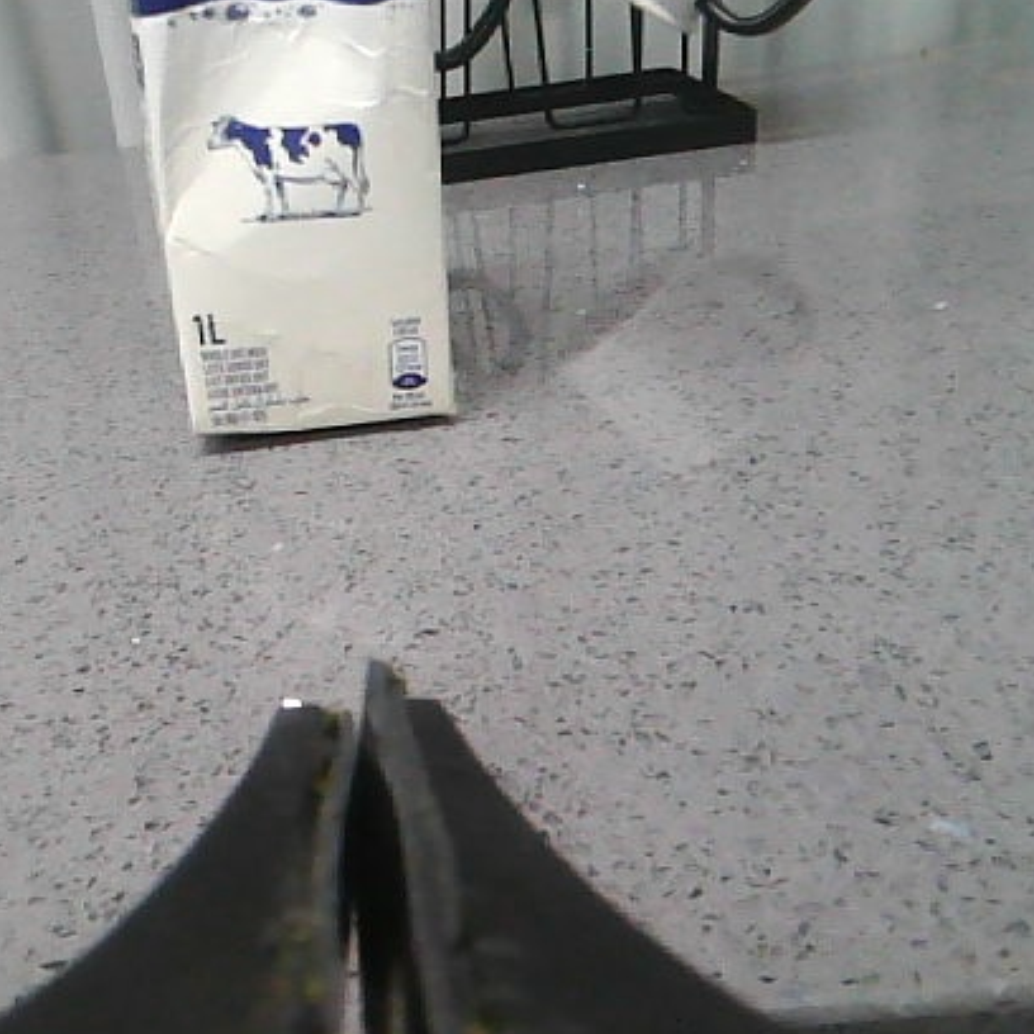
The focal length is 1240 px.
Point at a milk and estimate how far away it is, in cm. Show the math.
Location: (282, 51)
Edges: (154, 191), (440, 173)
Span in the image = sqrt((440 - 154)^2 + (191 - 173)^2) = 287 px
Physical span: about 7.2 cm
Depth = focal length * physical span / span in the image = 1240 * 7.2 / 287 = 31.1 cm
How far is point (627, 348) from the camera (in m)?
0.379
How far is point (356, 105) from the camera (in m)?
0.302
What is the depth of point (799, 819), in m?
0.198
